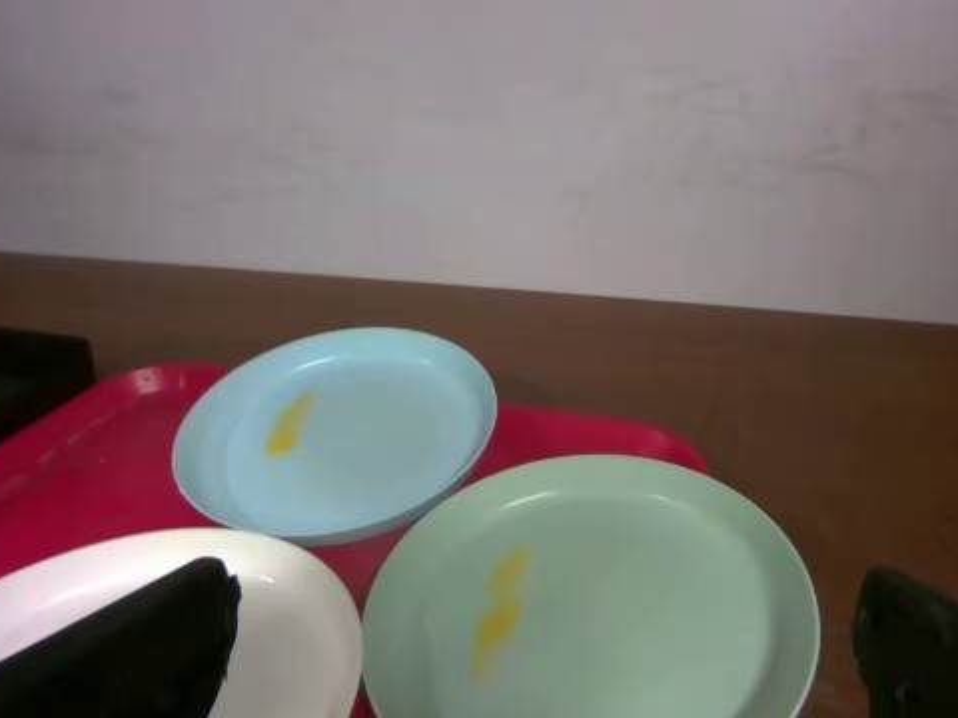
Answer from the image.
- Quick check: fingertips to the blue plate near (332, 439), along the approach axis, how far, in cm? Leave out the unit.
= 27.0
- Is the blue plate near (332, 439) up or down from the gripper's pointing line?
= down
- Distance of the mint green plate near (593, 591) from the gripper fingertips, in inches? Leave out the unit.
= 8.6
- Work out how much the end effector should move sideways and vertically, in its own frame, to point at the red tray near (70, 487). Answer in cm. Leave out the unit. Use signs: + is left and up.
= 27.6, -15.3
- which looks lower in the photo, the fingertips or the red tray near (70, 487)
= the fingertips
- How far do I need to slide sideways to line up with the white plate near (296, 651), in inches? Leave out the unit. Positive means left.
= 4.1
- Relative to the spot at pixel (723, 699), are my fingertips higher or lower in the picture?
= higher
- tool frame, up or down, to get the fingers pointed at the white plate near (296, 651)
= down
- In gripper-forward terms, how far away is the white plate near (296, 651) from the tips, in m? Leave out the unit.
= 0.125
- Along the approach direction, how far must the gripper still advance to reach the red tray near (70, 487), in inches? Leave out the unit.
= 9.2
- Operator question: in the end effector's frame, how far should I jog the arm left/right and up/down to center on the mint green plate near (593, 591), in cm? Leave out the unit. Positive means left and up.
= -2.3, -15.1
